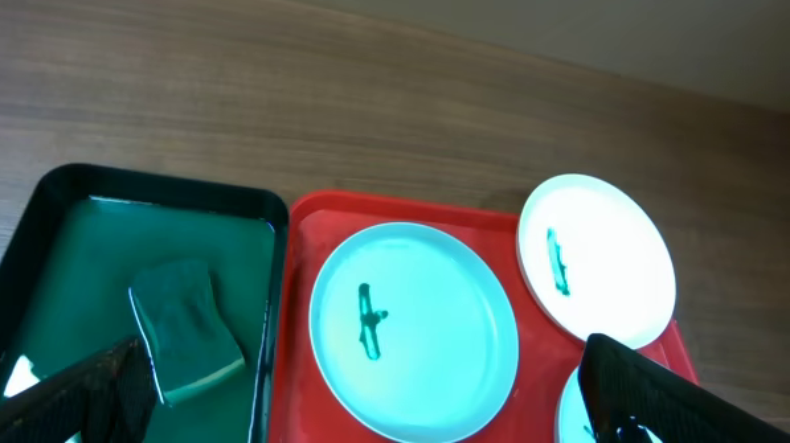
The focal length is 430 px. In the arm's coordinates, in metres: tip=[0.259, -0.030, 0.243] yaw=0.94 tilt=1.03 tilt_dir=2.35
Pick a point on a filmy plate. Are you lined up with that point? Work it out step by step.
Filmy plate: at (414, 341)
Where the gripper would land, going straight down: (273, 433)
Gap right in the picture ≈ 0.110 m
Gap up in the picture ≈ 0.072 m
Picture right, in the arm's axes = (cos(yaw), sin(yaw)) = (cos(0.94), sin(0.94)) = (0.590, 0.808)
Picture up, in the arm's axes = (-sin(yaw), cos(yaw)) = (-0.808, 0.590)
Move = gap right × picture right + gap up × picture up = 0.110 × (0.590, 0.808) + 0.072 × (-0.808, 0.590) = (0.007, 0.131) m
Target = tip + move = (0.259, -0.030) + (0.007, 0.131) = (0.266, 0.101) m
Distance to move = √(0.007² + 0.131²) = 0.131 m
Lined up (within 0.02 m)? 0.131 ≥ 0.02, so no
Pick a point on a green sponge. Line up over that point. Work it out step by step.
Green sponge: at (195, 351)
Where the gripper would land, going straight down: (273, 433)
Gap right in the picture ≈ -0.061 m
Gap up in the picture ≈ 0.048 m
Picture right, in the arm's axes = (cos(yaw), sin(yaw)) = (cos(0.94), sin(0.94)) = (0.590, 0.808)
Picture up, in the arm's axes = (-sin(yaw), cos(yaw)) = (-0.808, 0.590)
Move = gap right × picture right + gap up × picture up = -0.061 × (0.590, 0.808) + 0.048 × (-0.808, 0.590) = (-0.075, -0.021) m
Target = tip + move = (0.259, -0.030) + (-0.075, -0.021) = (0.184, -0.051) m
Distance to move = √((-0.075)² + (-0.021)²) = 0.078 m
Already lined up (within 0.02 m)? 0.078 ≥ 0.02, so no
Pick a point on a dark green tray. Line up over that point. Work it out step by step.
Dark green tray: at (111, 222)
Where the gripper would land, going straight down: (273, 433)
Gap right in the picture ≈ -0.146 m
Gap up in the picture ≈ 0.144 m
Picture right, in the arm's axes = (cos(yaw), sin(yaw)) = (cos(0.94), sin(0.94)) = (0.590, 0.808)
Picture up, in the arm's axes = (-sin(yaw), cos(yaw)) = (-0.808, 0.590)
Move = gap right × picture right + gap up × picture up = -0.146 × (0.590, 0.808) + 0.144 × (-0.808, 0.590) = (-0.202, -0.033) m
Target = tip + move = (0.259, -0.030) + (-0.202, -0.033) = (0.057, -0.063) m
Distance to move = √((-0.202)² + (-0.033)²) = 0.205 m
Already lined up (within 0.02 m)? 0.205 ≥ 0.02, so no
